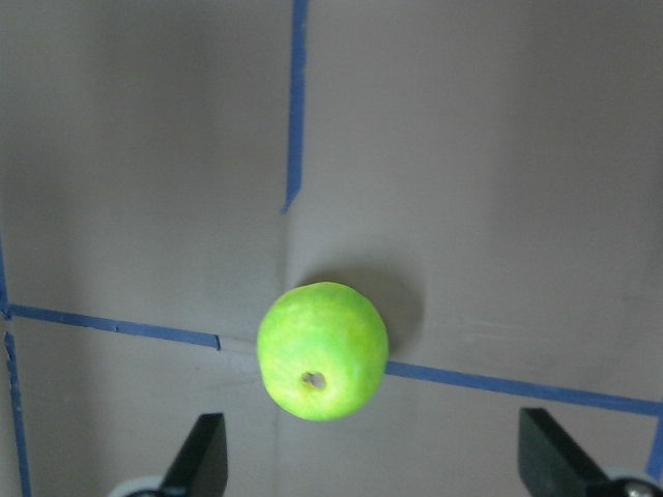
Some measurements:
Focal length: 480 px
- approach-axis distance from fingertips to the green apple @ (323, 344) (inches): 4.5
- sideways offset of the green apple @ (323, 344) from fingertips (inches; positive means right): -0.7
